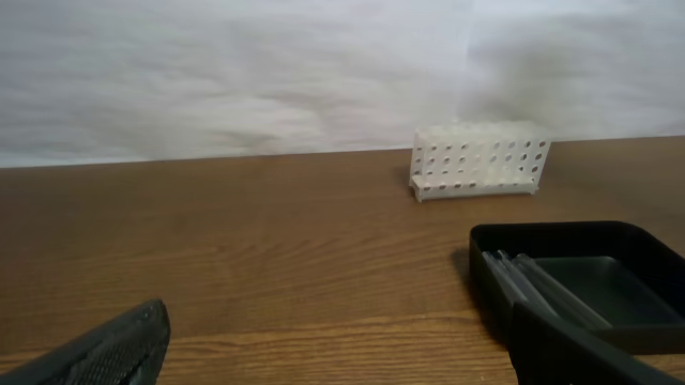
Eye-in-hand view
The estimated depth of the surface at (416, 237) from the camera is 41.3 cm.
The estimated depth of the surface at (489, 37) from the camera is 57.2 cm.
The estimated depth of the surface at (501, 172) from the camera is 47.8 cm.
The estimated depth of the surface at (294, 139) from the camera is 62.8 cm.
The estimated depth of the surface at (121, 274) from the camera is 36.6 cm.
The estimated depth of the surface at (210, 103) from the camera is 58.1 cm.
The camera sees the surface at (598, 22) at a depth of 57.7 cm.
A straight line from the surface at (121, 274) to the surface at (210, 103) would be 32.1 cm long.
